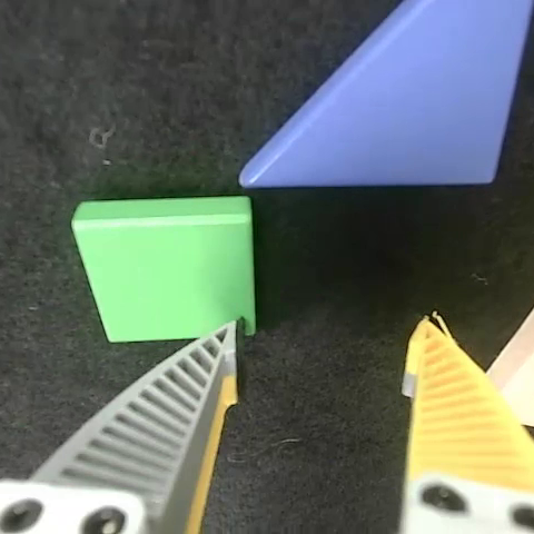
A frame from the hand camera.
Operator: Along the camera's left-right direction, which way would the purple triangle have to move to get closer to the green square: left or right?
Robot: Left
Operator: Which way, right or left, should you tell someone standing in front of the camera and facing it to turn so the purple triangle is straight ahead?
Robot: Left
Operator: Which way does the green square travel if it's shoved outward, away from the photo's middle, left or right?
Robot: Left
